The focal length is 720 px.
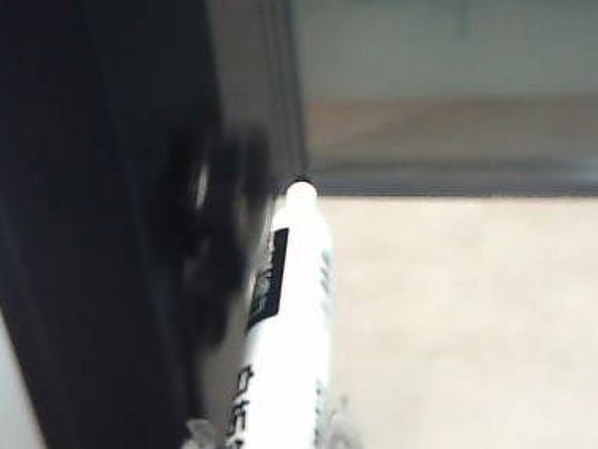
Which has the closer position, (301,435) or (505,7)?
(301,435)

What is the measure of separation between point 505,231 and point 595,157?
30.0 cm

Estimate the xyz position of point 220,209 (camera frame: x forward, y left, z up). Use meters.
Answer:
(0.102, 0.011, 0.002)

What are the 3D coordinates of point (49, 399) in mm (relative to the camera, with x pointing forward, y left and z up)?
(122, 40, -28)

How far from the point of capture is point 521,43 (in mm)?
1608

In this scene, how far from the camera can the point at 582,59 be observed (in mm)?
1630

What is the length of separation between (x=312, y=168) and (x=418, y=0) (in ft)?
1.56

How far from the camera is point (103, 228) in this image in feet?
0.32

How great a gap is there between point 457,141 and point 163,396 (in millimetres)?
1676

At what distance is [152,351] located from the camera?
109 millimetres

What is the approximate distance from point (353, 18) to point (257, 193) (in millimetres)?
1561

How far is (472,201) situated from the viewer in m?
1.86

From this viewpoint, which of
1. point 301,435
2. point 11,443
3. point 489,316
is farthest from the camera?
point 489,316

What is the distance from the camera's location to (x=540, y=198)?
185.2cm

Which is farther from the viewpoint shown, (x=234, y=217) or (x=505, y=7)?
(x=505, y=7)

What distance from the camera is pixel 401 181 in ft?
5.80

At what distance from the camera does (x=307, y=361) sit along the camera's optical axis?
109 mm

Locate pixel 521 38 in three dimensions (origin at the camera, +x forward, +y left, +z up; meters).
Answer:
(1.603, -0.509, 0.425)

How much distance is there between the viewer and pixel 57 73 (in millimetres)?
87

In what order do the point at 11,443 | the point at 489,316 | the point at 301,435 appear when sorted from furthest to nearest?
the point at 489,316 → the point at 11,443 → the point at 301,435

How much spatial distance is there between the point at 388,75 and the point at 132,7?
1.61 metres

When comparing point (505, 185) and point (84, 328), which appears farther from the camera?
point (505, 185)
